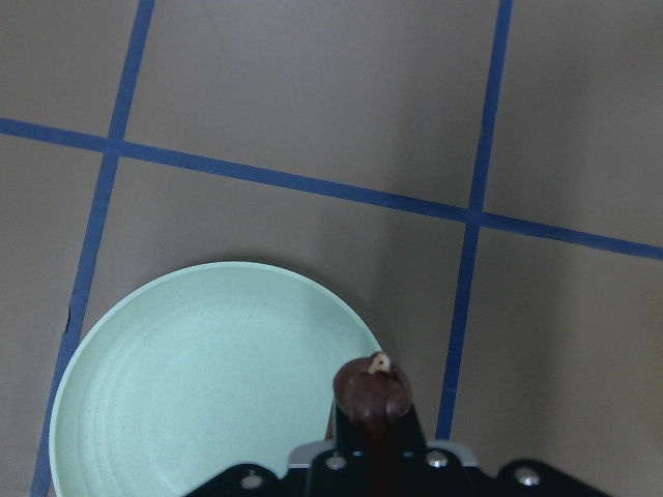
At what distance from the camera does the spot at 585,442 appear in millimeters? 327
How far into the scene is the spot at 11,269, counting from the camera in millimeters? 292
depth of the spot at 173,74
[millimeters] 311
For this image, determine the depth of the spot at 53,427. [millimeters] 266
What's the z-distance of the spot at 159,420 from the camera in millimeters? 293
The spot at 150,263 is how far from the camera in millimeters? 302
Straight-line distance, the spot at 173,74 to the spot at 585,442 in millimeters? 371
